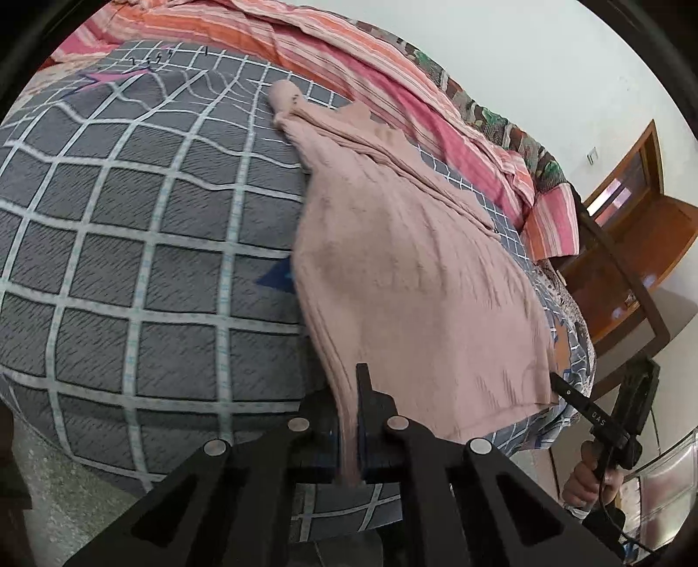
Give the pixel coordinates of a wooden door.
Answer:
(632,210)

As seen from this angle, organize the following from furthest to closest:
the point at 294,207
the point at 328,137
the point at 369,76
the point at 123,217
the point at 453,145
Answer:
the point at 453,145
the point at 369,76
the point at 328,137
the point at 294,207
the point at 123,217

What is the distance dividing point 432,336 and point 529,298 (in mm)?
230

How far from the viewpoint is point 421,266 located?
0.17m

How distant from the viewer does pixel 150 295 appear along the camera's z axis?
96 mm

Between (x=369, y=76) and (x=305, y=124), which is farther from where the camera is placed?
(x=369, y=76)

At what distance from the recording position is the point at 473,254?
0.24 meters

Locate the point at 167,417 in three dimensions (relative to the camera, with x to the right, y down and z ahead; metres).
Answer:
(-0.072, 0.046, 0.084)

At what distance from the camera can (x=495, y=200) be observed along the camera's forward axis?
61.6cm

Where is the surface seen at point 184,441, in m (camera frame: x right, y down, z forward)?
(-0.066, 0.057, 0.085)

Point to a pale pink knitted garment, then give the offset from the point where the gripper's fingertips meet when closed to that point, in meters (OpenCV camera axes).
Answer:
(405, 279), offset (0.038, -0.049, 0.032)

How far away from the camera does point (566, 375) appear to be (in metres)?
0.37

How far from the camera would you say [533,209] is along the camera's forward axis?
62.8 centimetres

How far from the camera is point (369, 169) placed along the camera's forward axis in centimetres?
22.3

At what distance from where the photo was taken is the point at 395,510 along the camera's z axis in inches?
5.72

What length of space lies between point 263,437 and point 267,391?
0.132ft

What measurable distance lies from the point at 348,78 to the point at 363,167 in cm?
37.3

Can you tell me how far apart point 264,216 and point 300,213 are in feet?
0.07

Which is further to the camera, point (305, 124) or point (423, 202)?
point (423, 202)

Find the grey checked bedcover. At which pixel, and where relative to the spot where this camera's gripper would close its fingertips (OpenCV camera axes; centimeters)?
(130, 262), offset (-9.8, -5.3, -3.8)
